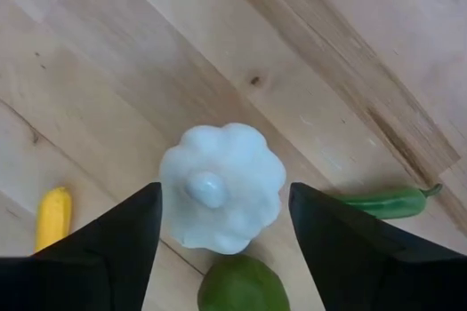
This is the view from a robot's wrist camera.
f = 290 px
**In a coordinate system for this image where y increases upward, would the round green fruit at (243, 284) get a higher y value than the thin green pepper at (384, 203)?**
No

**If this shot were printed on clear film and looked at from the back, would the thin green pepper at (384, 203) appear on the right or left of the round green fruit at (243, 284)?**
Left

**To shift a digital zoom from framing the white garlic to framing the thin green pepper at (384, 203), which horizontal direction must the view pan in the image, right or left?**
Right

